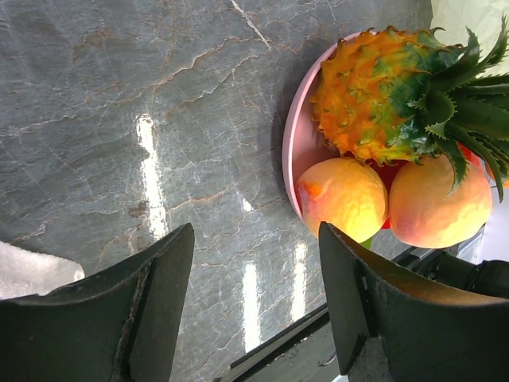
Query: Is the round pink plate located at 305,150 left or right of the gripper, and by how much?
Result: 44 mm to the right
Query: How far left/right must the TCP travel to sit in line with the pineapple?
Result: 92 mm to the right
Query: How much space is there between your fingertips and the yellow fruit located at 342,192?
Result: ~116 mm
